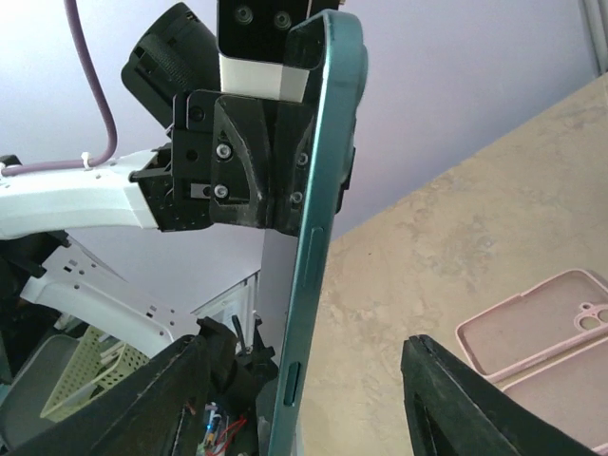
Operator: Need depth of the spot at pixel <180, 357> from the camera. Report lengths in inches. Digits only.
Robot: 3.0
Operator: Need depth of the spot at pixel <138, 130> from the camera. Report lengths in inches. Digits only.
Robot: 25.4
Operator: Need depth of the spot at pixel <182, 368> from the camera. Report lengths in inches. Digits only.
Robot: 3.0
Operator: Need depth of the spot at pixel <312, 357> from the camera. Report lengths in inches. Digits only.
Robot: 21.5
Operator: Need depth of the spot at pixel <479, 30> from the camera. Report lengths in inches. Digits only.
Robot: 24.1
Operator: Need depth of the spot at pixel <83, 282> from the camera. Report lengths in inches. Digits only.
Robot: 16.2
